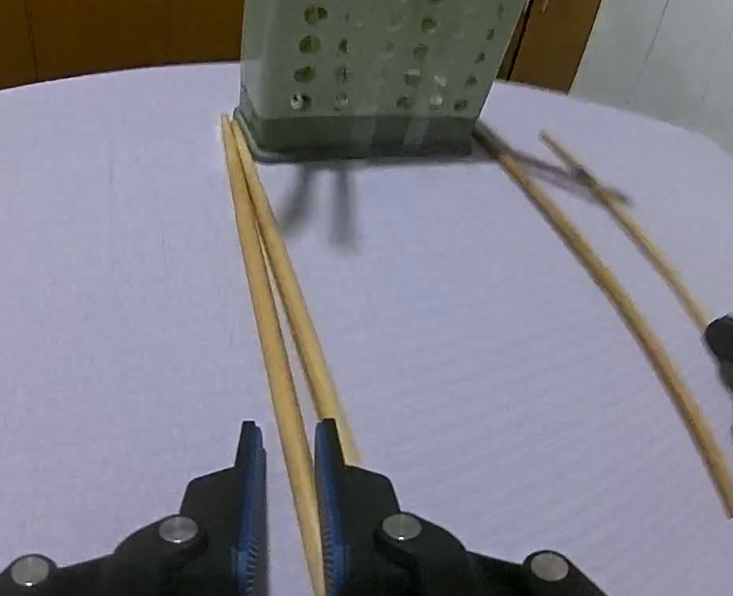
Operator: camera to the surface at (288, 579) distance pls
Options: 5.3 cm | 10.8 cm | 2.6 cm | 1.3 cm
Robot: 10.8 cm
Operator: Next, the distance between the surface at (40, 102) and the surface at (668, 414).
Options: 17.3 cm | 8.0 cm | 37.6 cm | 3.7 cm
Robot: 37.6 cm
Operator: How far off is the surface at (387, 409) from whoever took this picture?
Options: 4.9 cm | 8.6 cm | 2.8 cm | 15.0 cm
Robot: 15.0 cm
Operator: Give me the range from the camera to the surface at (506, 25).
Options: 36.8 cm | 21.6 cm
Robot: 21.6 cm
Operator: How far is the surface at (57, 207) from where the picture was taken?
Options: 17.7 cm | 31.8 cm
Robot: 17.7 cm
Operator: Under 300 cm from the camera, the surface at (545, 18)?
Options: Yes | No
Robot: Yes
